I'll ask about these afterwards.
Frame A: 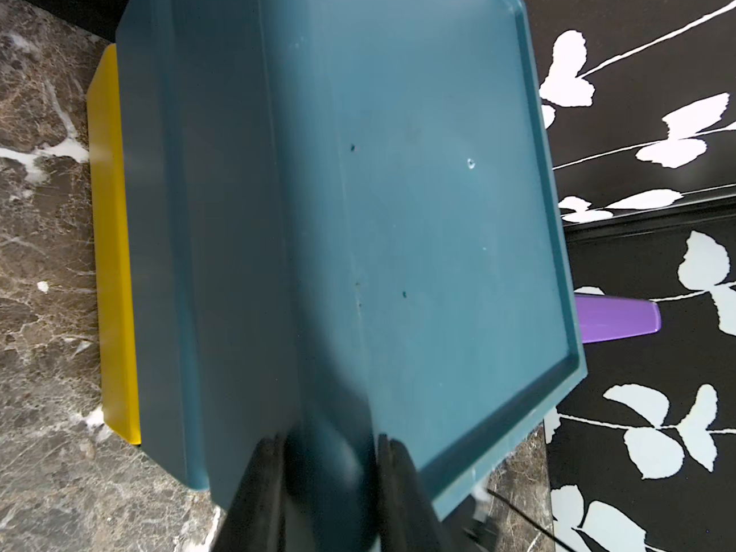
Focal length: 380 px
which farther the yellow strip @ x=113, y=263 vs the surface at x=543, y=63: the surface at x=543, y=63
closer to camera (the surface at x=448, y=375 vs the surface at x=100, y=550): the surface at x=448, y=375
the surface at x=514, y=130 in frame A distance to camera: 19.9 centimetres
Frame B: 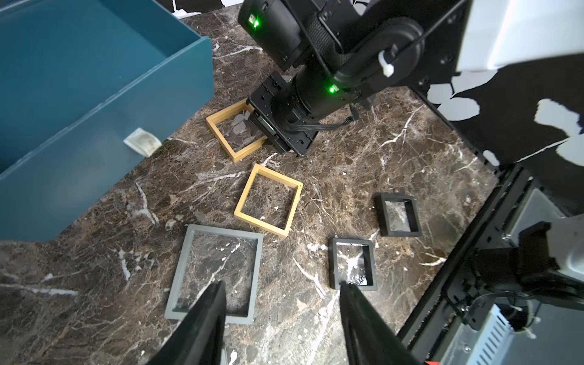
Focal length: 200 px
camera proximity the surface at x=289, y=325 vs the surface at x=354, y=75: the surface at x=354, y=75
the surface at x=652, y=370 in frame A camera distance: 71.4 centimetres
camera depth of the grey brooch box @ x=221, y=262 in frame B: 30.1 centimetres
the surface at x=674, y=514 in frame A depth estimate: 68.4 centimetres
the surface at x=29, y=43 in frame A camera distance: 22.1 centimetres
